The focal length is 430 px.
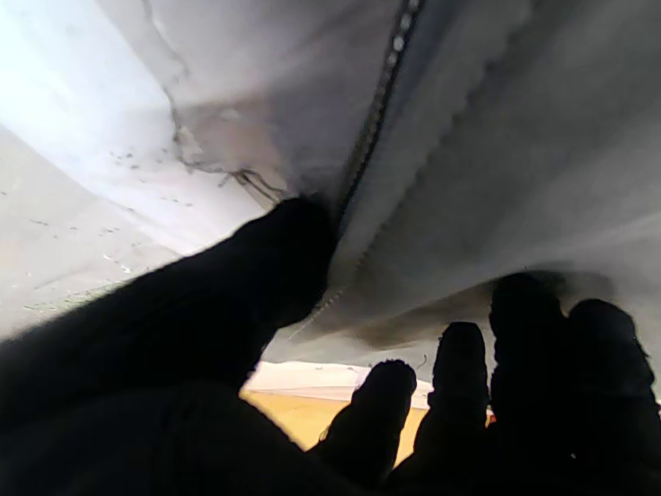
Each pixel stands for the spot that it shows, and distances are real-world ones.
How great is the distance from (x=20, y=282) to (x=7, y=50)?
0.560 ft

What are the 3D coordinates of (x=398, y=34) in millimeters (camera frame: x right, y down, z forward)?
(10, -30, 60)

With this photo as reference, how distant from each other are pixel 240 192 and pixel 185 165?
0.01 metres

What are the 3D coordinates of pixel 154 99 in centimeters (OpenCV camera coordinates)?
(-3.1, -2.6, 8.3)

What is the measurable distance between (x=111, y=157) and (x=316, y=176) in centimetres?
4.6

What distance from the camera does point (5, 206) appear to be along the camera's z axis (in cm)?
14.0

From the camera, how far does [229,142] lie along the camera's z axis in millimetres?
90

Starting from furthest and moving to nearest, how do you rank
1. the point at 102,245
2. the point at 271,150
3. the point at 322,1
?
1. the point at 102,245
2. the point at 271,150
3. the point at 322,1

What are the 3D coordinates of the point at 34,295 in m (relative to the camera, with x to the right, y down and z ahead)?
(-0.147, 0.024, 0.240)

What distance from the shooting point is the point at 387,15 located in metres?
0.06

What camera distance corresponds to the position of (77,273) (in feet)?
0.63

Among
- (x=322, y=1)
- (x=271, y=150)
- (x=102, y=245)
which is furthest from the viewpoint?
(x=102, y=245)

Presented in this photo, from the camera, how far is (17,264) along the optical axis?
192 mm

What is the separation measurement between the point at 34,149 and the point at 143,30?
0.180ft

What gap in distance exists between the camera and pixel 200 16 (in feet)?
0.21

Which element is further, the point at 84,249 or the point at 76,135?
the point at 84,249

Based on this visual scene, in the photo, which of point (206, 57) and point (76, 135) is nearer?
point (206, 57)

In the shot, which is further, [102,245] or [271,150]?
[102,245]

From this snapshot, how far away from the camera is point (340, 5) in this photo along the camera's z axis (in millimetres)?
58

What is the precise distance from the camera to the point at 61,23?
7.2cm

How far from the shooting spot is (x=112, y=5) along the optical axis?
2.61 inches
